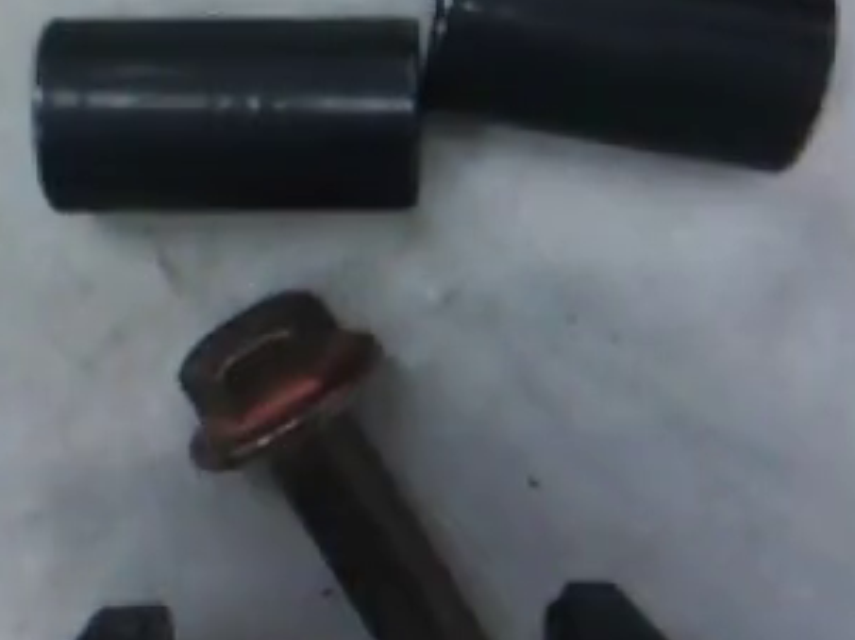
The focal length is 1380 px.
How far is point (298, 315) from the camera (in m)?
0.121
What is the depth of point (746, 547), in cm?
13.2
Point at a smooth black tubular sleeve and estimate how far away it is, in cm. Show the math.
Location: (202, 114)
Opposite edges: (32, 116), (417, 116)
Size in pixels = 417 − 32 = 385 px
Physical size ≈ 3.1 cm
Distance from the camera = focal length × physical size ÷ size in pixels = 1380 × 3.1 ÷ 385 = 11.1 cm
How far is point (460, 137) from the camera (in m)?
0.126
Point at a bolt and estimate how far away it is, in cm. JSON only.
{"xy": [270, 383], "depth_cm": 11.8}
